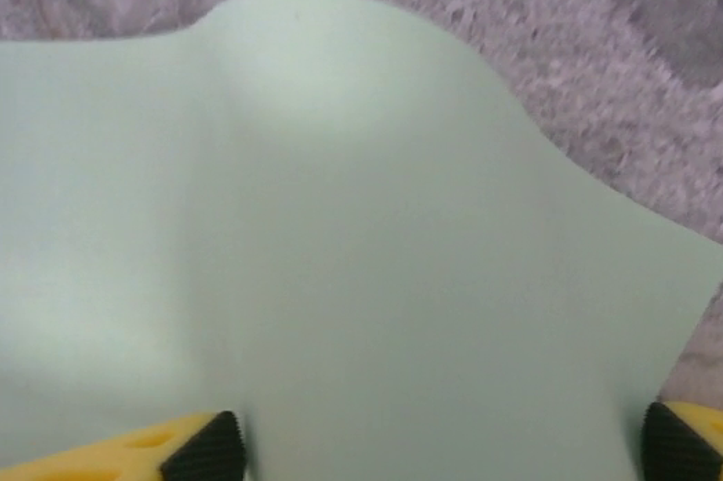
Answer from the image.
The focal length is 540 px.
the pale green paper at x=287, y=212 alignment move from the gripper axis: left: 29 mm, then up: 32 mm
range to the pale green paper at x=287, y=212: 101 mm
